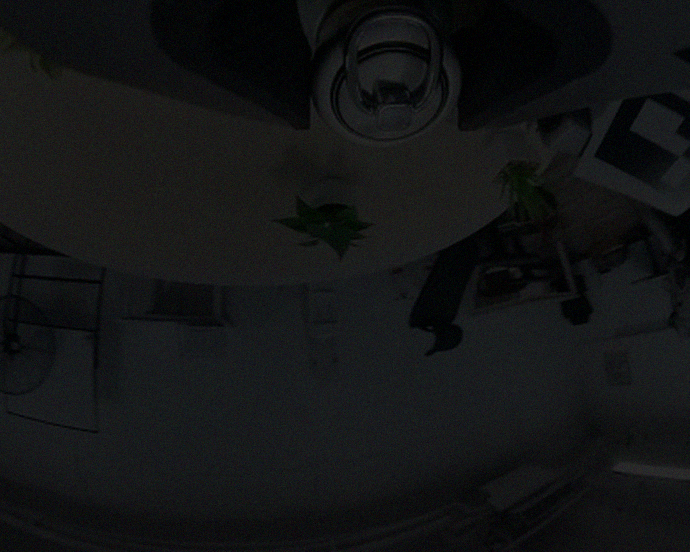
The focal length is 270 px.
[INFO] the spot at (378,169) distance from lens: 32 centimeters
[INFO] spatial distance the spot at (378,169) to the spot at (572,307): 462 centimeters
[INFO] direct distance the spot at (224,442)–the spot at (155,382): 81 centimeters
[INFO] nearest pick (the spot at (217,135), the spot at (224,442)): the spot at (217,135)
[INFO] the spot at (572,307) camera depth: 330 centimeters
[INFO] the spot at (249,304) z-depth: 252 centimeters
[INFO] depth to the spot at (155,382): 216 centimeters
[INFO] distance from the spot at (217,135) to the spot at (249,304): 243 centimeters
